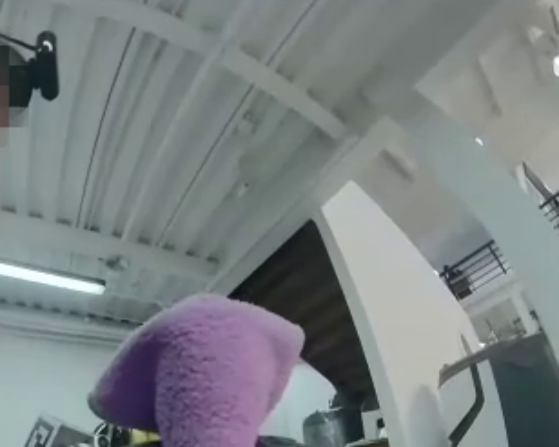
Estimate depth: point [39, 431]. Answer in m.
0.17
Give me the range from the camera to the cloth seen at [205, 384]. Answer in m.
0.08
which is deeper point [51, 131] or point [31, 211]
point [31, 211]
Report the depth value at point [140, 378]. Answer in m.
0.08
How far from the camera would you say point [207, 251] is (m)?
2.36
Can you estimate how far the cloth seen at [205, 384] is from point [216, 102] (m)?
1.68
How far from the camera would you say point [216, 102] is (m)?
1.55
